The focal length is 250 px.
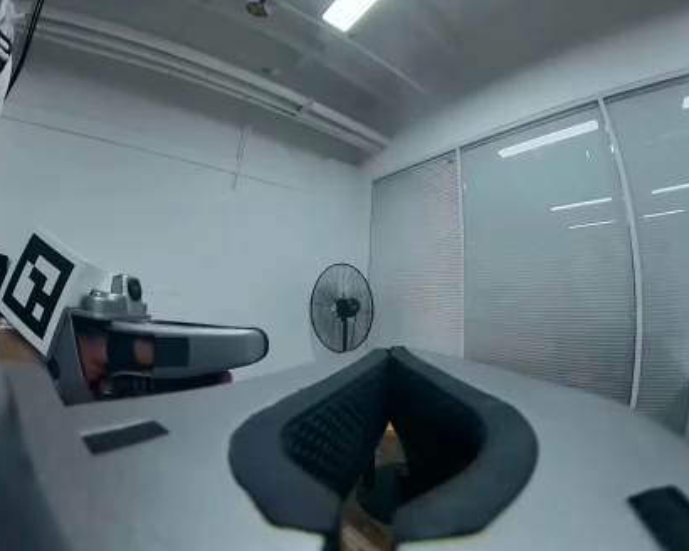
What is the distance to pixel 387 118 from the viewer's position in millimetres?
2456

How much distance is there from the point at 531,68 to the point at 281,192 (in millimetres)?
2379

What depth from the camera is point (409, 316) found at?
2127 mm

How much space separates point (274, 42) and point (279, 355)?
117.78 inches

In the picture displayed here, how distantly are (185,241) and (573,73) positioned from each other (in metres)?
3.09

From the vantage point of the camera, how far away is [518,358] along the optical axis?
4.429ft

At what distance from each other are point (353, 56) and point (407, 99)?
0.73 metres

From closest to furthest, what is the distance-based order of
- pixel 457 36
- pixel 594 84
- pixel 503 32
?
pixel 594 84
pixel 503 32
pixel 457 36

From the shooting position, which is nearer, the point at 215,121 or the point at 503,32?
the point at 503,32

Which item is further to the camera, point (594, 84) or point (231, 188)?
point (231, 188)

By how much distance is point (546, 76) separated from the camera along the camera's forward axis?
1.06 metres

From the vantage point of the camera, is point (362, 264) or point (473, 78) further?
point (362, 264)

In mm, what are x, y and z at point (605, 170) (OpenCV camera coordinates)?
(1422, -518, 872)

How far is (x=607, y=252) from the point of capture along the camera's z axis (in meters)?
0.92

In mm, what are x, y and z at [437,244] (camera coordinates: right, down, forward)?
(729, -232, 1896)

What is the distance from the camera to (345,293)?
237.9cm

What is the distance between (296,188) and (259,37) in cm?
158.3

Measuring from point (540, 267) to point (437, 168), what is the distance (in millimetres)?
1160

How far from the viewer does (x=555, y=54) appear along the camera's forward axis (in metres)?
0.97

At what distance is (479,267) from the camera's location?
1594mm

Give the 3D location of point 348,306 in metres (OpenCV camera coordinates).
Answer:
(0.034, 0.275, 2.274)

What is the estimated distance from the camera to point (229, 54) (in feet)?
5.82

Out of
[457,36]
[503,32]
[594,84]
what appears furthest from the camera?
[457,36]
